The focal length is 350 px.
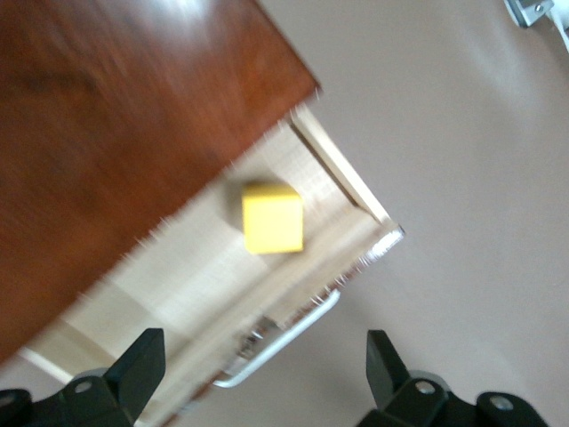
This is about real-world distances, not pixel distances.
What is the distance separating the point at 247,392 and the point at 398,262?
30.8 cm

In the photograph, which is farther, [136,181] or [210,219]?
[210,219]

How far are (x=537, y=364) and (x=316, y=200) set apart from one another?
55.1cm

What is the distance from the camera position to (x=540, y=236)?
0.535m

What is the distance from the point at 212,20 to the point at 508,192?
0.483 m

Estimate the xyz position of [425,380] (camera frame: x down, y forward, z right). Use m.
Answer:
(0.052, 0.109, 0.044)

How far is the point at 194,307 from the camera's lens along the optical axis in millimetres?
360

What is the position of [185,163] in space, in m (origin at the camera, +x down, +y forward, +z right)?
(-0.037, 0.238, -0.070)

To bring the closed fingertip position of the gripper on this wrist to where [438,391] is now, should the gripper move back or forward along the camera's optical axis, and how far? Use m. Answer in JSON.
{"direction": "back", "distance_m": 0.062}

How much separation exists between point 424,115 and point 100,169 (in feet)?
1.322

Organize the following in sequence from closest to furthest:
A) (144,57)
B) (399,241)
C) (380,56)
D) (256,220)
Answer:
(144,57), (256,220), (380,56), (399,241)

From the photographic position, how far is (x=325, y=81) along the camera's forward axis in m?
0.438

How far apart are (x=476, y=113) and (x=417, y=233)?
18.4cm

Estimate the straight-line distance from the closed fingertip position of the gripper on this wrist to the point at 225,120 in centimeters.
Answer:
14.9

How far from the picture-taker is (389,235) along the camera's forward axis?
0.998 feet

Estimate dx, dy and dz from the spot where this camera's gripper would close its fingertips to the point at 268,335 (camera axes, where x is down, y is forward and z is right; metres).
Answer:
(0.050, 0.162, -0.007)

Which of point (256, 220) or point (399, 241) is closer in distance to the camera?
point (256, 220)

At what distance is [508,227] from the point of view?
0.523 m

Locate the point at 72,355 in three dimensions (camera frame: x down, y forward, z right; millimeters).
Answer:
(135, 335, -211)

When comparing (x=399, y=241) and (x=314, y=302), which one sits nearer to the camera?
(x=314, y=302)

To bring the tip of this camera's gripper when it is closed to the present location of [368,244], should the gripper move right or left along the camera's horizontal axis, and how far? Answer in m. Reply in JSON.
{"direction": "right", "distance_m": 0.083}

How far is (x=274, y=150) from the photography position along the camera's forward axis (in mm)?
329

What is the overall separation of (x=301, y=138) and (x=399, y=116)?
0.651 ft

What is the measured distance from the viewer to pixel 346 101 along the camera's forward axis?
0.447 metres

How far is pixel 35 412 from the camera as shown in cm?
9.9

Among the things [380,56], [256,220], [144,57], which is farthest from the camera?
[380,56]

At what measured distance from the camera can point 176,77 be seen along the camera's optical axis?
0.734ft
